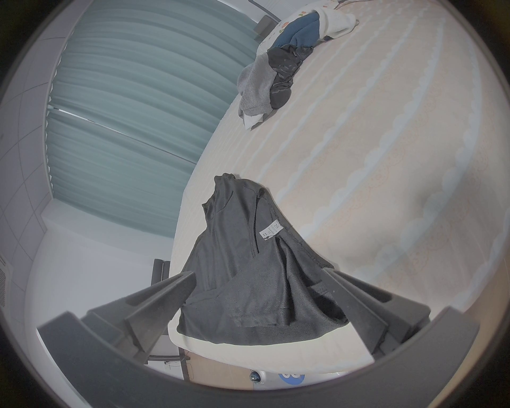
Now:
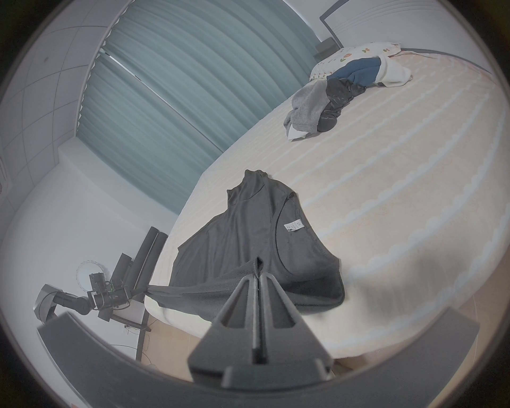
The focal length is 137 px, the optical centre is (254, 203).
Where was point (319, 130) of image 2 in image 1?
[274, 107]
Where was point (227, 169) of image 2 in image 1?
[201, 180]
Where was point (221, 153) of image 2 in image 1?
[194, 165]
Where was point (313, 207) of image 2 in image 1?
[289, 200]
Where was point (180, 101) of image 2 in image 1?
[138, 128]
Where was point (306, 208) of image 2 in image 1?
[281, 203]
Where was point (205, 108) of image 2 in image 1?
[164, 127]
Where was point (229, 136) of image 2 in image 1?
[197, 145]
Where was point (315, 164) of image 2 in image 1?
[279, 146]
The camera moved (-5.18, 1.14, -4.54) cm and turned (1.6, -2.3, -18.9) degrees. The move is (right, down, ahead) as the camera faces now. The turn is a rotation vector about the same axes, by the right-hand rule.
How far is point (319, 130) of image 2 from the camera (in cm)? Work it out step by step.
Same point in image 1: (274, 107)
Lens distortion: too large to triangulate
Depth ≈ 35.5 cm
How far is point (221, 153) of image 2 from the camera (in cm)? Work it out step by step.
Same point in image 1: (194, 165)
Lens distortion: small
Without the rotation = (194, 165) rotated by (-1.6, 2.3, 18.9) degrees = (215, 154)
Shift in x = 215 − 221 = -6 px, too small to triangulate
Depth ≈ 167.3 cm
